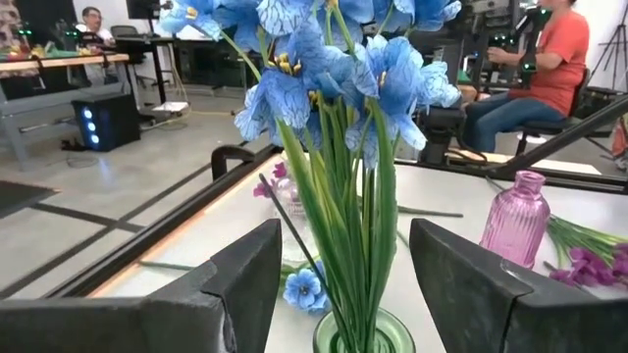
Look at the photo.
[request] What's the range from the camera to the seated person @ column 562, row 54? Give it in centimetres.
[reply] ~182.0 centimetres.
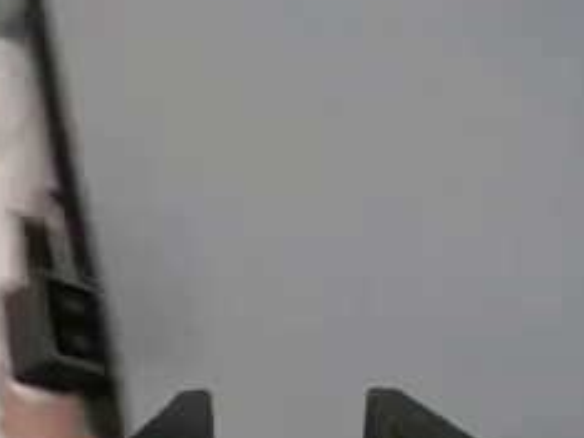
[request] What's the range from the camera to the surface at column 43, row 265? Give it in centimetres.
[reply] ~35.1 centimetres.
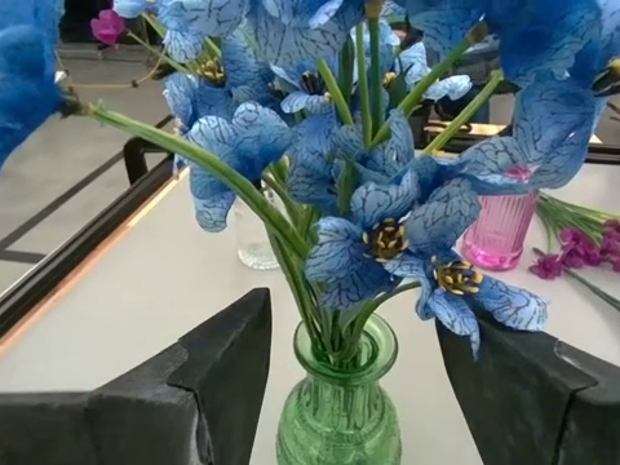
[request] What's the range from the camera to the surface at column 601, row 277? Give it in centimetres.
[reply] ~45.1 centimetres.
